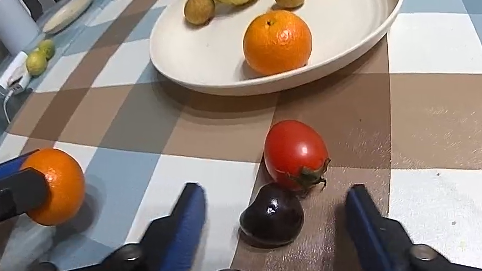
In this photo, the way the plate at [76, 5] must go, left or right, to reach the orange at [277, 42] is right.
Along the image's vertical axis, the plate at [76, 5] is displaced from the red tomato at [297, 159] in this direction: up.
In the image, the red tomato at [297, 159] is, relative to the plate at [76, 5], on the right.
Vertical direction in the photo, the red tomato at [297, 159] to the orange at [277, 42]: up.
